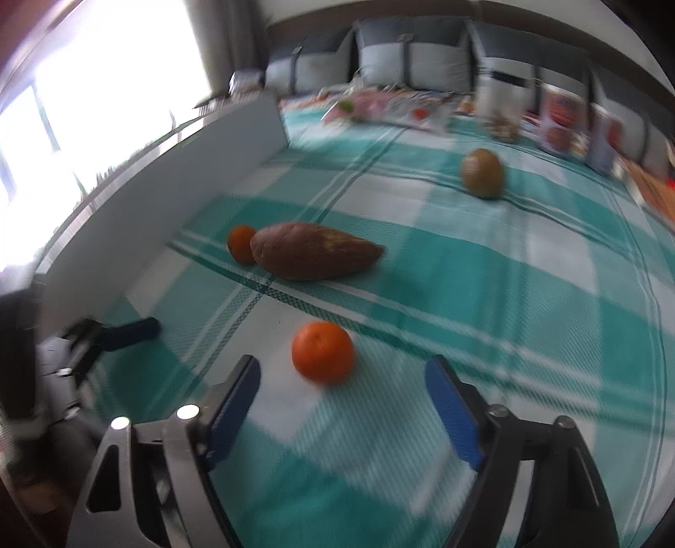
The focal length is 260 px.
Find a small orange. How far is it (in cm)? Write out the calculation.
Location: (322, 349)
Opposite edges: (291, 352), (354, 352)
Span in the image = 354 - 291 = 63 px
True span ≈ 3.2 cm
Distance from the camera = focal length · true span / span in the image = 260 · 3.2 / 63 = 13.2 cm
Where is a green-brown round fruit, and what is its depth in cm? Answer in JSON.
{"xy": [481, 166], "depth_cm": 19.2}
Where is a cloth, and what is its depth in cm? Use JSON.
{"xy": [544, 290], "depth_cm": 14.4}
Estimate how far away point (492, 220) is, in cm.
19.3
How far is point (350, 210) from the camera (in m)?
0.226
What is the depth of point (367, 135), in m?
0.346
